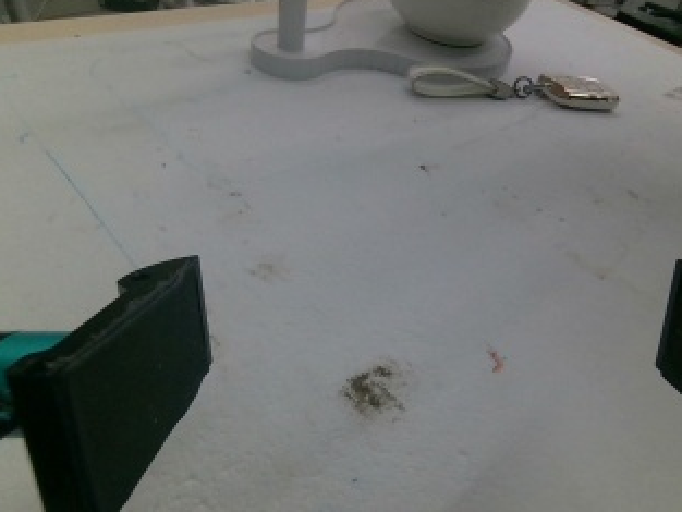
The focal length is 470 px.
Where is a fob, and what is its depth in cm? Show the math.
Position in the image: (576, 92)
Endpoints: (541, 91), (617, 95)
Span in the image = sqrt((617 - 541)^2 + (95 - 91)^2) = 76 px
Actual span ≈ 6.7 cm
Depth = focal length * actual span / span in the image = 470 * 6.7 / 76 = 41.4 cm
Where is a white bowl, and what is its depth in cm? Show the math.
Position in the image: (454, 16)
Endpoints: (402, 17), (519, 17)
Span in the image = 519 - 402 = 117 px
Actual span ≈ 10.0 cm
Depth = focal length * actual span / span in the image = 470 * 10.0 / 117 = 40.2 cm
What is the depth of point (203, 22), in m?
0.396
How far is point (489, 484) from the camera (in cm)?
16.3
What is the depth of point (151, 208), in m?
0.229
